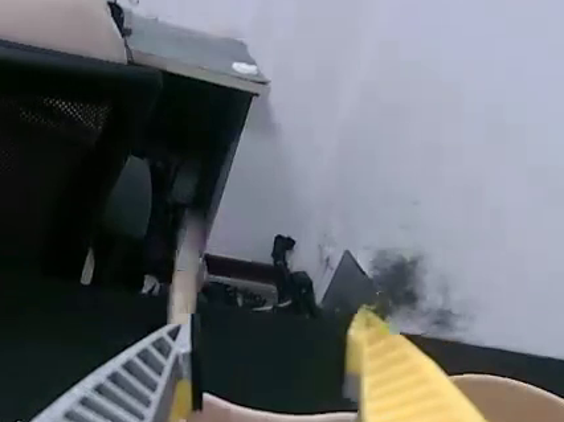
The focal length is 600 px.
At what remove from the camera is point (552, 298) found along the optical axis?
105.4cm

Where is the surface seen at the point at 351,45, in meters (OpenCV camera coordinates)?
(0.208, -0.499, 1.850)

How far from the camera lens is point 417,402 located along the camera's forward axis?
0.102 meters

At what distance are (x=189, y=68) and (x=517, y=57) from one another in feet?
2.713

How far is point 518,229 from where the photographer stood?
115.5cm

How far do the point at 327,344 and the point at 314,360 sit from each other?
3.1 centimetres

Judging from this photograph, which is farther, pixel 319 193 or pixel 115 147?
pixel 319 193

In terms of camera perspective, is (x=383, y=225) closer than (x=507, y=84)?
No

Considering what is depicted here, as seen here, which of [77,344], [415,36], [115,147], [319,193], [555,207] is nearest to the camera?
[77,344]

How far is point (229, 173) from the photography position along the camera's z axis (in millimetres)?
2015

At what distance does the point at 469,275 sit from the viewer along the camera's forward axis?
1263 millimetres

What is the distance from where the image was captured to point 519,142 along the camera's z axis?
1188 mm

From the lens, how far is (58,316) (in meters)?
0.435

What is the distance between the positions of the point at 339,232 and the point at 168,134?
614 mm

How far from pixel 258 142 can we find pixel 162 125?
0.332m

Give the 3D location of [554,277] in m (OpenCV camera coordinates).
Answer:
(0.458, 0.112, 1.059)

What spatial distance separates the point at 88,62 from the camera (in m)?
0.441
